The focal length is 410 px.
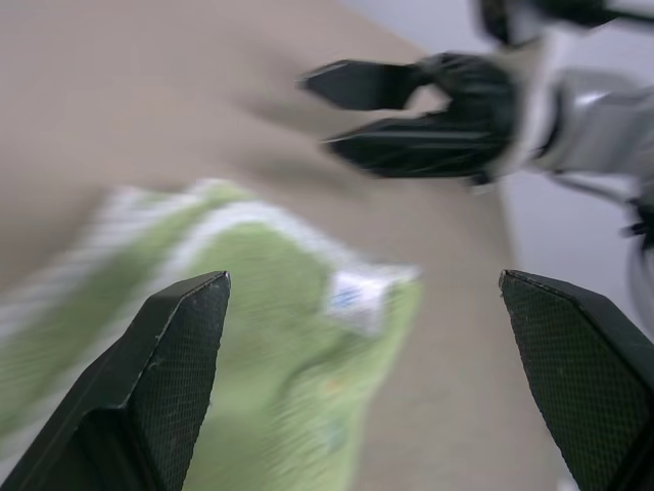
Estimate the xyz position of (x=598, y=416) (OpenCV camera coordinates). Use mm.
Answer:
(44, 27, 64)

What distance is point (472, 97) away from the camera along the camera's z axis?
19.9 centimetres

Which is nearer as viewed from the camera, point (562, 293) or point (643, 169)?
point (562, 293)

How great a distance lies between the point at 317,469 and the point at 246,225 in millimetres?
111

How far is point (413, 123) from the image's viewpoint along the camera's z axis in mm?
182

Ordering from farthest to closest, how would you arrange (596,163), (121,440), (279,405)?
(596,163), (279,405), (121,440)

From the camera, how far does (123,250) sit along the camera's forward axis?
0.537 ft

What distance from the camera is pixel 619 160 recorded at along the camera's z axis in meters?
0.248

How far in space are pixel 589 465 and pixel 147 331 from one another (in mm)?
77

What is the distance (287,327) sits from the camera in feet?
0.596

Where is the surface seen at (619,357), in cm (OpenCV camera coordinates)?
(4.5, 1.7, 6.1)

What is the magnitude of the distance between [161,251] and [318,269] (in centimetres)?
7.7

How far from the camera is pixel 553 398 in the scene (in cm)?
7.7

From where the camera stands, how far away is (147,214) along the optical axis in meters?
0.176

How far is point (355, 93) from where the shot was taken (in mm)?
239

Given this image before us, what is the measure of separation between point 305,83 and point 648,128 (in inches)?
7.94

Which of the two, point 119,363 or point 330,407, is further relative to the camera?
point 330,407

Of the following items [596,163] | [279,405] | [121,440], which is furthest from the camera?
[596,163]

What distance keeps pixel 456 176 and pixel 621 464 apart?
0.155 metres

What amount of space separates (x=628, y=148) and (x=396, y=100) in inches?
5.70

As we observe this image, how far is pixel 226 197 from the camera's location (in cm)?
20.2

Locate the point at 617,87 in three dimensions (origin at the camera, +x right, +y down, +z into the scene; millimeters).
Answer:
(167, -92, 228)

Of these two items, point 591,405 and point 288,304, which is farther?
point 288,304
